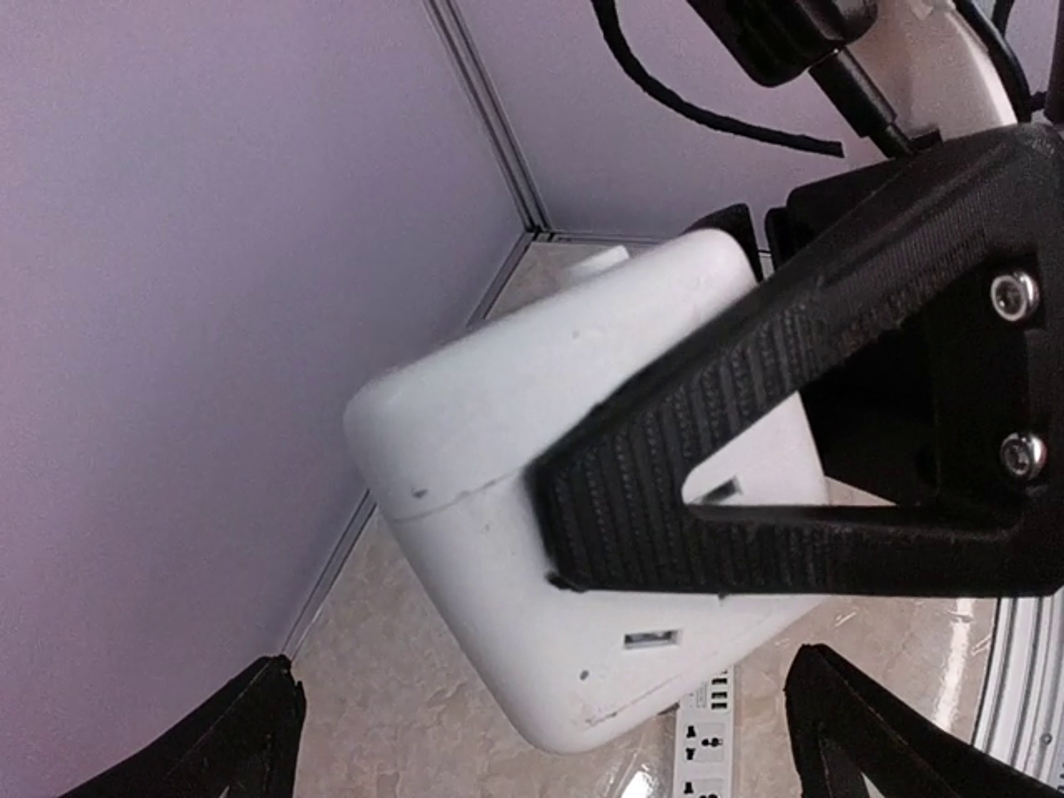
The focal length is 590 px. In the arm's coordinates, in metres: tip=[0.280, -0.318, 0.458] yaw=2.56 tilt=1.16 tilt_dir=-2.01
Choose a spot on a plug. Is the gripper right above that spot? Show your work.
Plug: pixel (474, 574)
Spot straight below the gripper: (541, 690)
Gap right in the picture ≈ 0.008 m (measured in the arm's xy plane; from this camera angle, the point appears left of the landing spot)
Gap up in the picture ≈ 0.005 m
Picture right, in the arm's axes = (cos(yaw), sin(yaw)) = (cos(2.56), sin(2.56)) = (-0.836, 0.549)
Picture up, in the arm's axes = (-sin(yaw), cos(yaw)) = (-0.549, -0.836)
Move = gap right × picture right + gap up × picture up = 0.008 × (-0.836, 0.549) + 0.005 × (-0.549, -0.836) = (-0.009, 0.000) m
New position = tip + move = (0.280, -0.318) + (-0.009, 0.000) = (0.271, -0.318) m
Length of the move = √((-0.009)² + 0.000²) = 0.009 m
Lined up (within 0.02 m)? 0.009 < 0.02, so yes
